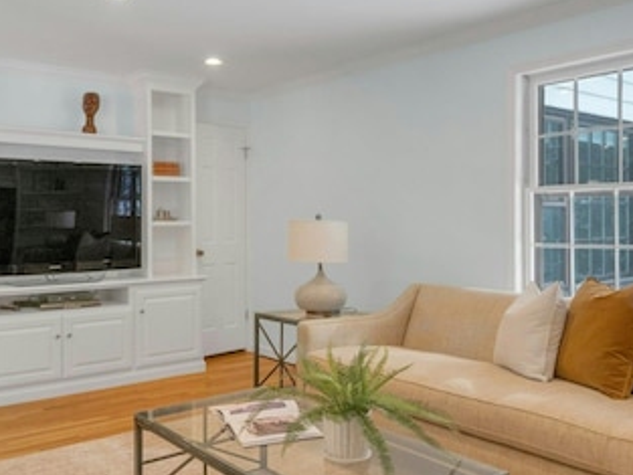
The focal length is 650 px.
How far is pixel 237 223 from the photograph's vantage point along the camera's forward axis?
593 centimetres

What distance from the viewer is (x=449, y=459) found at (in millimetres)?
2023

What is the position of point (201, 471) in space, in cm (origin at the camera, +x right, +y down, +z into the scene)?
(-54, 109, 300)

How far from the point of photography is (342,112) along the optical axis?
4915 mm

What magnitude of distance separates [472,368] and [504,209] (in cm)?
116

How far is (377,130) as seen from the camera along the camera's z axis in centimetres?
463

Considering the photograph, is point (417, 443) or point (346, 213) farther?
point (346, 213)

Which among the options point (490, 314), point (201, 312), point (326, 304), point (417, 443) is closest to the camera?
point (417, 443)

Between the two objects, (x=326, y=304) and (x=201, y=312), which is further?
(x=201, y=312)

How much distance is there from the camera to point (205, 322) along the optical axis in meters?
5.71

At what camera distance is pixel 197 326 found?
5.16 m

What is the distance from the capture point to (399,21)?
380cm

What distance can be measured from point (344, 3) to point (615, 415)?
2391mm

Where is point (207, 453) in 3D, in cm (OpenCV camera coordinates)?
(-36, 71, 212)

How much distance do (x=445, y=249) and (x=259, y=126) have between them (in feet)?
7.87

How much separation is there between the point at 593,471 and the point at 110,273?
380 centimetres

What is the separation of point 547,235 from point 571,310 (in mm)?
970

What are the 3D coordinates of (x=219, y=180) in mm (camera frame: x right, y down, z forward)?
(-874, -506, 5815)

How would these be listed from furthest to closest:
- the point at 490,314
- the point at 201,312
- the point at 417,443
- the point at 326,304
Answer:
the point at 201,312 > the point at 326,304 > the point at 490,314 > the point at 417,443

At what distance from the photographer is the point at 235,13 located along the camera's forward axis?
364 cm

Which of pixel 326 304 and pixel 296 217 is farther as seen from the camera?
pixel 296 217

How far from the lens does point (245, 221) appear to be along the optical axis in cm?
597

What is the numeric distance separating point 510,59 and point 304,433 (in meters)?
2.59
